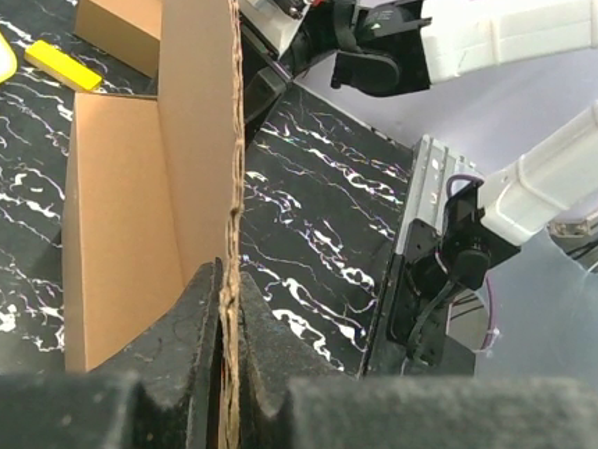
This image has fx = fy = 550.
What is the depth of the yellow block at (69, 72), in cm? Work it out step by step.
Physical span ≈ 9.0 cm
Opposite edges: (29, 47), (95, 88)
Span in pixels = √((95 - 29)² + (88 - 47)²) = 78 px
Depth = focal length · physical span / span in pixels = 550 · 9.0 / 78 = 63.5 cm
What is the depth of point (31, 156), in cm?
55.9
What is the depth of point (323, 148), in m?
0.750
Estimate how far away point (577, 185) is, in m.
0.484
